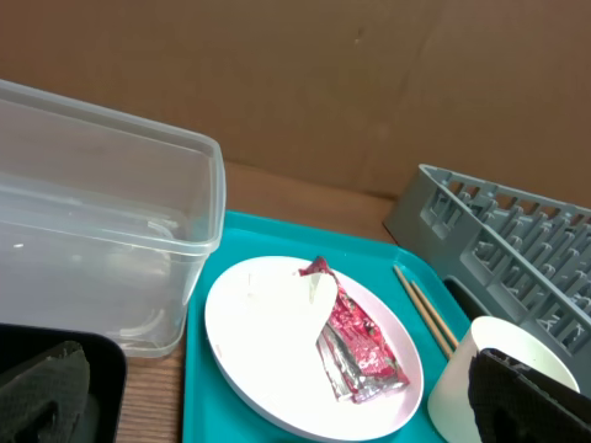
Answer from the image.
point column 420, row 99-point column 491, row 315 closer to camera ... Point column 491, row 315.
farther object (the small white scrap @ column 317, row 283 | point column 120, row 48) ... Point column 120, row 48.
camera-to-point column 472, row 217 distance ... 0.474 m.
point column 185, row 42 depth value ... 0.515 m.
